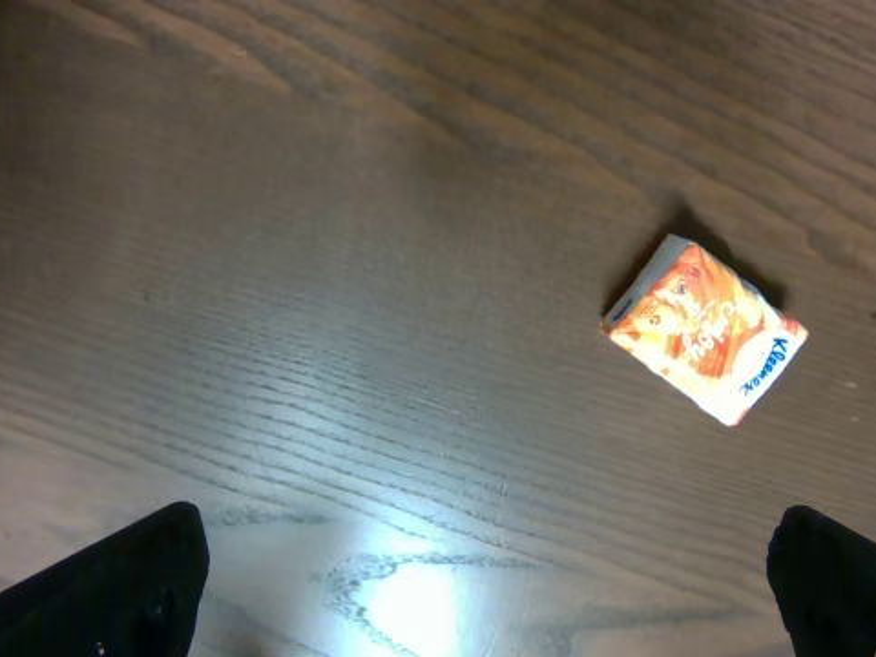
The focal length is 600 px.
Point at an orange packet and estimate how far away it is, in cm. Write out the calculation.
Location: (692, 320)
Endpoints: (637, 278), (771, 382)
Size in the image = sqrt((771 - 637)**2 + (382 - 278)**2) = 170 px
Physical size ~ 7.3 cm
Depth = focal length * physical size / size in the image = 600 * 7.3 / 170 = 25.8 cm
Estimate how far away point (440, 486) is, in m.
0.282
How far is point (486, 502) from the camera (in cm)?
28.5
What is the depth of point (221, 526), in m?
0.278
